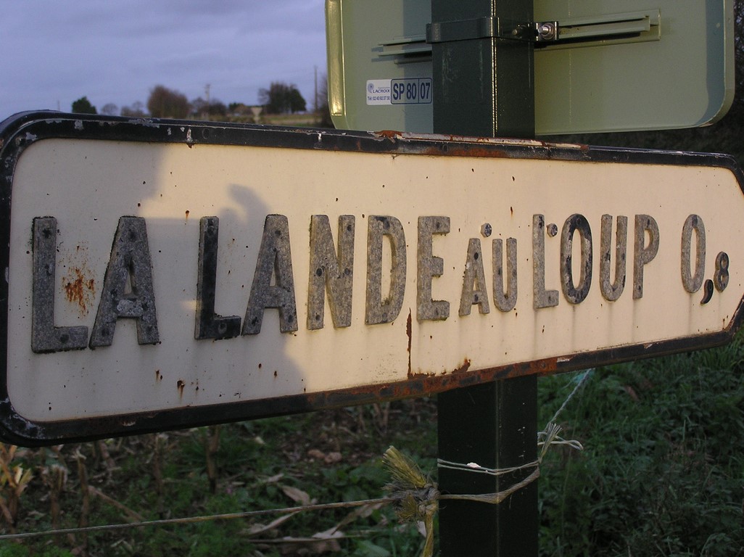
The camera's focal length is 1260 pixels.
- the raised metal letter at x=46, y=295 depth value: 96.1 centimetres
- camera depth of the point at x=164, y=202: 102.3 centimetres
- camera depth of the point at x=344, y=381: 115.3 centimetres
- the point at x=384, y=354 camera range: 118.0 centimetres
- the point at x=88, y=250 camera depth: 98.4 centimetres
